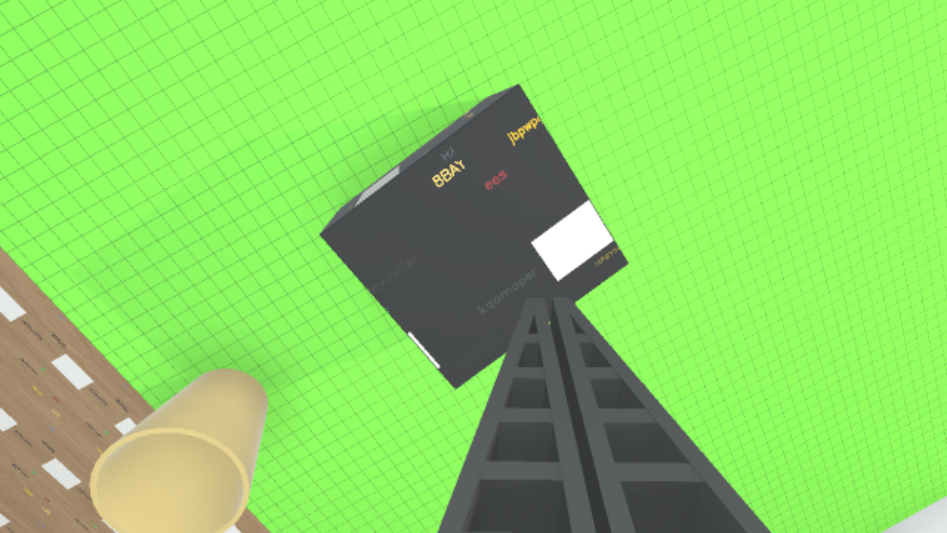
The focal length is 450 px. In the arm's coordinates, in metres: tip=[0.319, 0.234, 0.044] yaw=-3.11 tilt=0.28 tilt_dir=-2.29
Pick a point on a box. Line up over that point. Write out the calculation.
Box: at (475, 234)
Spot straight below the gripper: (478, 233)
Error right in the picture ≈ -0.001 m
Error up in the picture ≈ 0.000 m
Picture right, in the arm's axes = (cos(yaw), sin(yaw)) = (cos(-3.11), sin(-3.11)) = (-1.000, -0.032)
Picture up, in the arm's axes = (-sin(yaw), cos(yaw)) = (0.032, -1.000)
Move = error right × picture right + error up × picture up = -0.001 × (-1.000, -0.032) + 0.000 × (0.032, -1.000) = (0.001, 0.000) m
Target = tip + move = (0.319, 0.234) + (0.001, 0.000) = (0.320, 0.234) m
Length of the move = √(0.001² + 0.000²) = 0.001 m
Lined up before the move (within 0.02 m)? 0.001 < 0.02, so yes
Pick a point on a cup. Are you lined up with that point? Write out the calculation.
Cup: at (184, 465)
Spot straight below the gripper: (478, 233)
Error right in the picture ≈ -0.182 m
Error up in the picture ≈ -0.150 m
Picture right, in the arm's axes = (cos(yaw), sin(yaw)) = (cos(-3.11), sin(-3.11)) = (-1.000, -0.032)
Picture up, in the arm's axes = (-sin(yaw), cos(yaw)) = (0.032, -1.000)
Move = error right × picture right + error up × picture up = -0.182 × (-1.000, -0.032) + (-0.150) × (0.032, -1.000) = (0.177, 0.156) m
Target = tip + move = (0.319, 0.234) + (0.177, 0.156) = (0.496, 0.390) m
Length of the move = √(0.177² + 0.156²) = 0.236 m
Lined up (within 0.02 m)? 0.236 ≥ 0.02, so no
